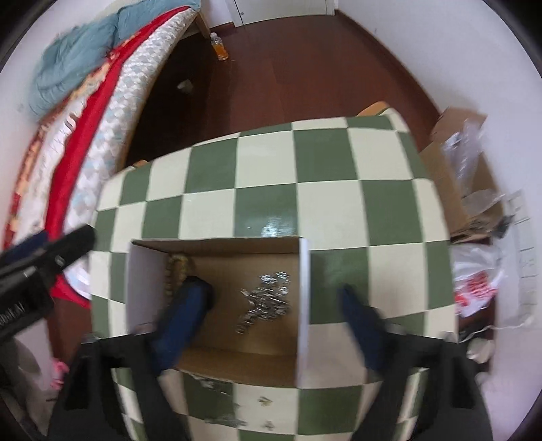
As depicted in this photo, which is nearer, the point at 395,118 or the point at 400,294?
the point at 400,294

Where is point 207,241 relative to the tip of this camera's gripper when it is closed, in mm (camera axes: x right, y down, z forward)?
(-53, -28, 43)

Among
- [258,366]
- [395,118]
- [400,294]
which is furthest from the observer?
[395,118]

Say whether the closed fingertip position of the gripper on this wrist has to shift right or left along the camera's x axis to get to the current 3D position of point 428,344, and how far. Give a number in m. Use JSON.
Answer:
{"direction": "right", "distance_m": 0.068}

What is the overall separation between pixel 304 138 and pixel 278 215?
0.107 metres

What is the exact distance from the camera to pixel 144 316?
18.5 cm

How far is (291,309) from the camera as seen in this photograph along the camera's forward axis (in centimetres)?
20.1

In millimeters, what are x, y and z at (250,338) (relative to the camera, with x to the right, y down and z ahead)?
(-20, 113, 201)

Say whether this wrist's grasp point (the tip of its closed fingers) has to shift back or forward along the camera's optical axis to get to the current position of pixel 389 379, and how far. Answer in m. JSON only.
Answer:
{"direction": "back", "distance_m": 0.079}

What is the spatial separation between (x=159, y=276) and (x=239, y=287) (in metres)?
0.098

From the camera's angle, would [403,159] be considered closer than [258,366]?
No

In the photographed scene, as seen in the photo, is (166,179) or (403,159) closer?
(403,159)

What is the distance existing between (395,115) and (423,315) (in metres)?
0.274

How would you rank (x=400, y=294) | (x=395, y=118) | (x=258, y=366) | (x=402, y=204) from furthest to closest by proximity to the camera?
(x=395, y=118), (x=402, y=204), (x=400, y=294), (x=258, y=366)

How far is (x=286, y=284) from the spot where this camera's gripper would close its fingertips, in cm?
8.1

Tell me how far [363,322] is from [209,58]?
162.5cm

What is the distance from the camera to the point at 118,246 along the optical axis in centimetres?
26.5

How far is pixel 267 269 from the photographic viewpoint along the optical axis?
0.215 metres

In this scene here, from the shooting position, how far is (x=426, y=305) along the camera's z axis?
0.173 metres

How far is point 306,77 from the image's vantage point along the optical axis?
82.2 cm

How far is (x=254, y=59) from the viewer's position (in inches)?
36.90

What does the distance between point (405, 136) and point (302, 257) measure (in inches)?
9.19

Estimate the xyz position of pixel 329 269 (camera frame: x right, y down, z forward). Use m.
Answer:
(0.061, 0.038, 0.205)

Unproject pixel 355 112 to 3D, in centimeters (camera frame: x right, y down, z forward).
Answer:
(36.1, -50.3, 72.8)

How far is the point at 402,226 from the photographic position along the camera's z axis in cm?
19.8

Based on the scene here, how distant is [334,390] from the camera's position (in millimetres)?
170

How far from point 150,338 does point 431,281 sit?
256mm
